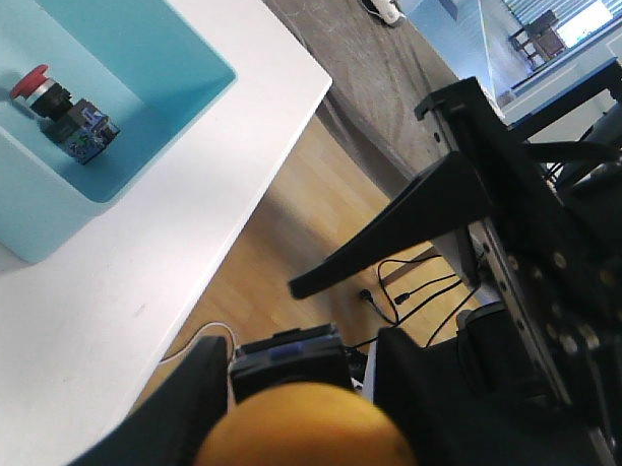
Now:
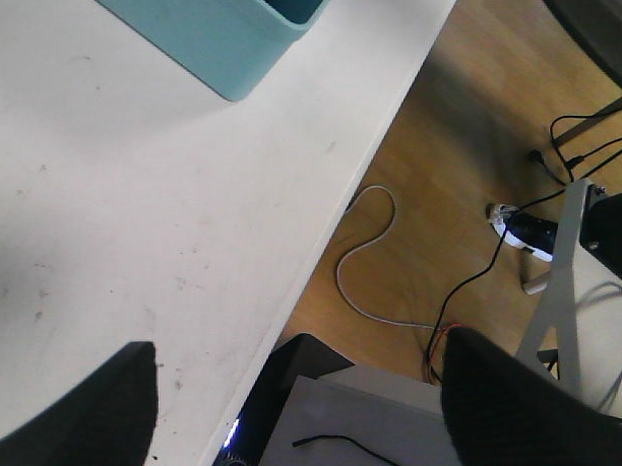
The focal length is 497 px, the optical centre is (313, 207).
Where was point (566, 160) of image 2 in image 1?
[392, 299]
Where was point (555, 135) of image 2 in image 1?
[382, 276]
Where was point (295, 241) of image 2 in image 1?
[83, 418]
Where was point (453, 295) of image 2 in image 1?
hidden
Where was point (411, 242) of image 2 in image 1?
hidden
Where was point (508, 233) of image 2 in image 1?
hidden
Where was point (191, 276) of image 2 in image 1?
out of view
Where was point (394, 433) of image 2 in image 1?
out of view
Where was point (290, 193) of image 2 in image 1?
[85, 362]
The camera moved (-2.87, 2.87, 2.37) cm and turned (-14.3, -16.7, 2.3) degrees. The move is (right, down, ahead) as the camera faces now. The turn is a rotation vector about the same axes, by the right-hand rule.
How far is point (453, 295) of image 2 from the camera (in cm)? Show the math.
Same point in image 1: hidden, so can't triangulate
Estimated depth: about 130.9 cm
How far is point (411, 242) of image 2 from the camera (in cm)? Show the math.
Same point in image 1: hidden, so can't triangulate
Estimated depth: about 129.1 cm
